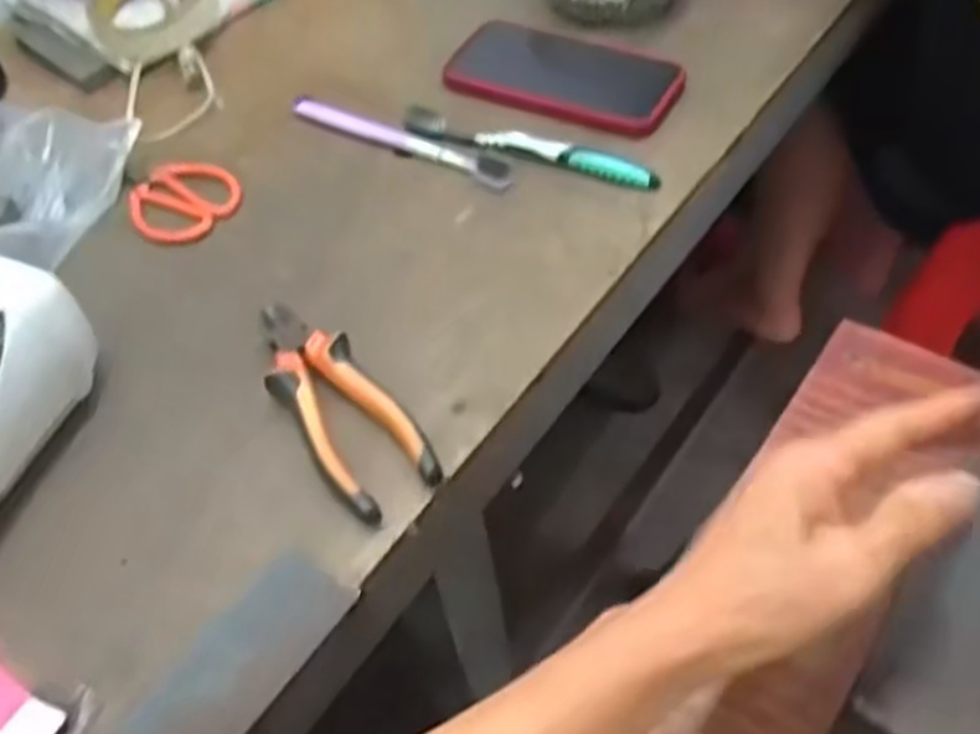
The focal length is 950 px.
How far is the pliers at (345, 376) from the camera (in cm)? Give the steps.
Edge pixels: (262, 310), (441, 482)
Physical size across the line of sight ≈ 13.6 cm
Apparent size = √((441 - 262)² + (482 - 310)²) = 248 px
Distance = focal length · physical size / apparent size = 950 · 13.6 / 248 = 52.1 cm
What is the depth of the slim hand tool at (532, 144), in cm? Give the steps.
Edge pixels: (404, 116), (661, 181)
Physical size across the line of sight ≈ 18.1 cm
Apparent size = √((661 - 404)² + (181 - 116)²) = 265 px
Distance = focal length · physical size / apparent size = 950 · 18.1 / 265 = 64.9 cm
